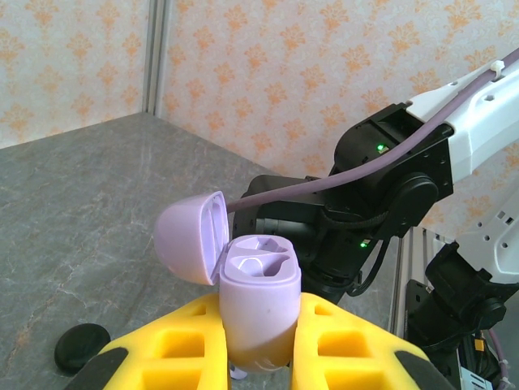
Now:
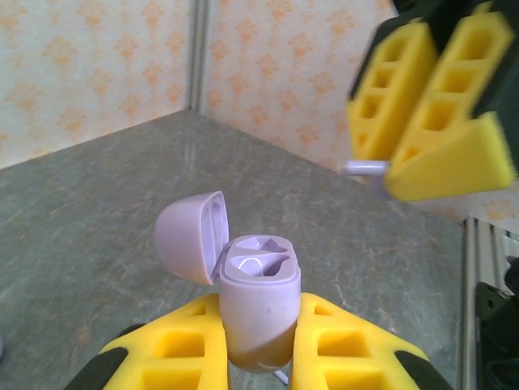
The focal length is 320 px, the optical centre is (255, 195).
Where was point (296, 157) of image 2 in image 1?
[250, 163]
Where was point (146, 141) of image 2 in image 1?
[99, 143]
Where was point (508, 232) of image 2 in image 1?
[437, 235]
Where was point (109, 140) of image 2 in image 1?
[58, 140]
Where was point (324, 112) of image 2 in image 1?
[278, 121]
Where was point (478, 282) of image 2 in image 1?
[409, 280]
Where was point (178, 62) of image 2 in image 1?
[134, 64]
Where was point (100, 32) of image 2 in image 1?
[51, 29]
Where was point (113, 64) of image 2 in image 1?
[65, 63]
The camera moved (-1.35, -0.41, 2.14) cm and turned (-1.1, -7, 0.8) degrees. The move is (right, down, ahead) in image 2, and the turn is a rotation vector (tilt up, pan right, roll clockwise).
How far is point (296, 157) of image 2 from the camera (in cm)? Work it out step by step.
Match in image 1: (250, 163)
Lens distortion: small
Without the rotation = (250, 163) rotated by (1.1, 7, -0.8) degrees = (289, 156)
Shift in x = 289 - 296 = -7 px, too small to triangulate
Depth by eye ≈ 73.6 cm
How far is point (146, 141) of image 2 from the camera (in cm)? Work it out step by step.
Match in image 1: (99, 143)
Lens distortion: small
Without the rotation = (99, 143) rotated by (1.1, 7, -0.8) degrees = (144, 141)
Shift in x = 144 - 146 = -2 px, too small to triangulate
Depth by eye ≈ 67.1 cm
